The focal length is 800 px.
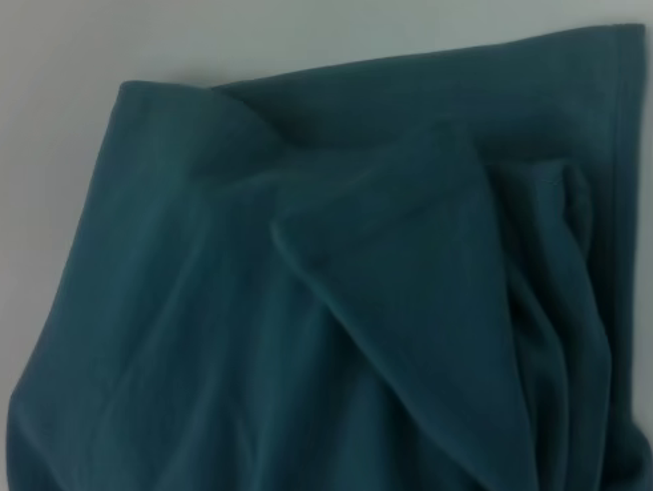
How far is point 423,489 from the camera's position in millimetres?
235

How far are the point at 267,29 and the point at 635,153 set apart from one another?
0.619 feet

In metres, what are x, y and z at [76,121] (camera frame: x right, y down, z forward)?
(-0.134, -0.067, 0.440)

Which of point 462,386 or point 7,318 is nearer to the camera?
point 462,386

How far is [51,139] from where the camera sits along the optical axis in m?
0.446

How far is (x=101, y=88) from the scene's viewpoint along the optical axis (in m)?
0.436

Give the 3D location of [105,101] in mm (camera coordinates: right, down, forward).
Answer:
(-116, -76, 432)

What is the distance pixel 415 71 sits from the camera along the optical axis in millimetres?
333

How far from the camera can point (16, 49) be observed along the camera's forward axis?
48.2 centimetres

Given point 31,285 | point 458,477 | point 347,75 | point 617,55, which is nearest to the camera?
point 458,477

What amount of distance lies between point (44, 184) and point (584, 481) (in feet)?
1.032

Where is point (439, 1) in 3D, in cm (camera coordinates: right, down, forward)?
(4.8, -10.4, 34.2)

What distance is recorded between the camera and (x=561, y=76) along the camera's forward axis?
299 millimetres

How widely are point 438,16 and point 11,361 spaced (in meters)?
0.269

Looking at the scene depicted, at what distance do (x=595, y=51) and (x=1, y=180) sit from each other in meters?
0.325

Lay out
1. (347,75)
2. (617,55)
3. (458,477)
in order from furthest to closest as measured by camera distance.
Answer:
(347,75) → (617,55) → (458,477)

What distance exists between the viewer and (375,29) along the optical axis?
13.99 inches

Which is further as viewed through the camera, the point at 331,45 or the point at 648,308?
the point at 331,45

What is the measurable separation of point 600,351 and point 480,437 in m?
0.059

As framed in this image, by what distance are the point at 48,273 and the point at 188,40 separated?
0.138 m

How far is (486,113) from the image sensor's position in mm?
311

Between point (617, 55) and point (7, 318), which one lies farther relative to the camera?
point (7, 318)

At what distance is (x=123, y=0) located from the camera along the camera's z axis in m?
0.445
